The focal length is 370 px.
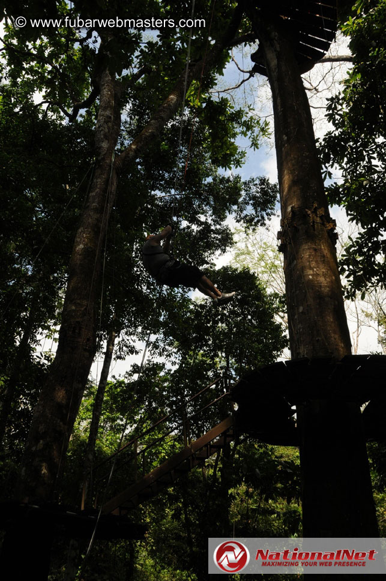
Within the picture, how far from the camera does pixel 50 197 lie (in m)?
8.76

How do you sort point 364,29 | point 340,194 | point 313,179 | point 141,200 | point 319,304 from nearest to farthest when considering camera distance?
1. point 319,304
2. point 313,179
3. point 364,29
4. point 340,194
5. point 141,200

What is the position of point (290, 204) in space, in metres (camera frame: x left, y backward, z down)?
(-0.96, -3.63, -0.85)

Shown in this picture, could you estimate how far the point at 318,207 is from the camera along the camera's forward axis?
3.50 m

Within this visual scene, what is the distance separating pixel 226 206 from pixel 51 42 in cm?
772

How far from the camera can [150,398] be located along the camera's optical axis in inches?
444

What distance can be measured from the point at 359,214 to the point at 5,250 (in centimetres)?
707

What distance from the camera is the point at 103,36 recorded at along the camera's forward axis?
3418 millimetres

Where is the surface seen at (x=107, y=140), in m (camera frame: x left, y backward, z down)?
(1.50, -6.47, -2.63)

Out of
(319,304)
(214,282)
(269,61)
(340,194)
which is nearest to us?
(319,304)

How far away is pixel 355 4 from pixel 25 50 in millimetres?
7473

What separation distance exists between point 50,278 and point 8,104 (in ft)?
16.1

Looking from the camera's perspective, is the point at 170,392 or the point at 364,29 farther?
the point at 170,392

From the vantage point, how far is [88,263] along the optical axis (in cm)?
486

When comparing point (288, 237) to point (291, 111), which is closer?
point (288, 237)

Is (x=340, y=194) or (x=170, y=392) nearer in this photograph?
(x=340, y=194)

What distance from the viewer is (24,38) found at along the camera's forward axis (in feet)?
10.2

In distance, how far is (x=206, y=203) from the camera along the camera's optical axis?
1397 centimetres

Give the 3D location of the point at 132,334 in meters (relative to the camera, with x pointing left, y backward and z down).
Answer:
(1.84, -11.30, 1.35)

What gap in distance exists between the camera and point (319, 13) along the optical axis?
5.00m

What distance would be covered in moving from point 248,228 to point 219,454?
8.25 meters

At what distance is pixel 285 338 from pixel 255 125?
6.56m

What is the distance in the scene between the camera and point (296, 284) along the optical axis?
3.20 meters
